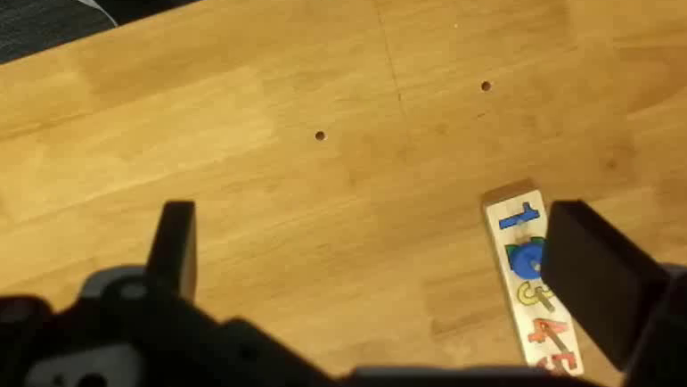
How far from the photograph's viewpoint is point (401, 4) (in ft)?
1.932

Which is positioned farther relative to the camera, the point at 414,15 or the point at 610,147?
the point at 610,147

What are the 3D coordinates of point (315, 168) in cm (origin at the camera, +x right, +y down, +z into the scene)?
(-2.7, -2.5, 62.6)

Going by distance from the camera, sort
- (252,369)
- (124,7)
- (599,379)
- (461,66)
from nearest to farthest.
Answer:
(252,369)
(461,66)
(599,379)
(124,7)

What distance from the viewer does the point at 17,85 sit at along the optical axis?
0.562 m

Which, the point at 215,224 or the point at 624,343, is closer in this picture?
the point at 624,343

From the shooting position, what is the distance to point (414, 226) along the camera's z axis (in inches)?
25.91

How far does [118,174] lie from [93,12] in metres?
0.783

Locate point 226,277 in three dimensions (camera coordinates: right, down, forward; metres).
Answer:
(-0.117, 0.084, 0.648)

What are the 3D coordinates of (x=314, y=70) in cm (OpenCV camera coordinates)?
(-2.7, -11.3, 59.6)

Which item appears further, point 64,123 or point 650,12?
point 650,12

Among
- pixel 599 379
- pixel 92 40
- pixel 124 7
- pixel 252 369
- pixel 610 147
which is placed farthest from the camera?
pixel 124 7

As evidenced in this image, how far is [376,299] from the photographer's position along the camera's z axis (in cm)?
67.8

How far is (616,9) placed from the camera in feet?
2.026

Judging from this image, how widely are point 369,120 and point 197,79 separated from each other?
0.541 ft

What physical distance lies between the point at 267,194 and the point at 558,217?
1.570ft

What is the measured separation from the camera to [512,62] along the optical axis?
0.620 metres

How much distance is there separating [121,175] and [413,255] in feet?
0.973

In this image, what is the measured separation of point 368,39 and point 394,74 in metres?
0.040

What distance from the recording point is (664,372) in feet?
0.313

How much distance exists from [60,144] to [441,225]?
37.5 centimetres

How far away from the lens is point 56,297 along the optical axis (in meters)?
0.630

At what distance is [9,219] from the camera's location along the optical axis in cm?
59.9
